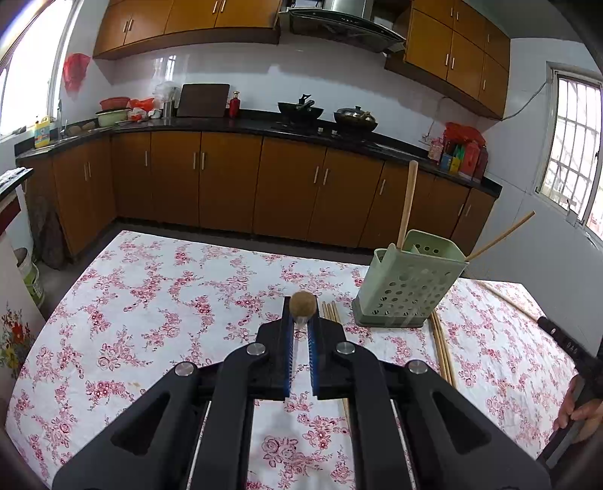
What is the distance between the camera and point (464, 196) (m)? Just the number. 1.442
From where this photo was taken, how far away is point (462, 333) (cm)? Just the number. 33.5
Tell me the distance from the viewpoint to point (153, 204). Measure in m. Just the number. 1.389
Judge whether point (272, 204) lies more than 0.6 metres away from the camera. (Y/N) Y
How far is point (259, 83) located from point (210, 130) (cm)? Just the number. 70.2
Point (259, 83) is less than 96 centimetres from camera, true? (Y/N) N
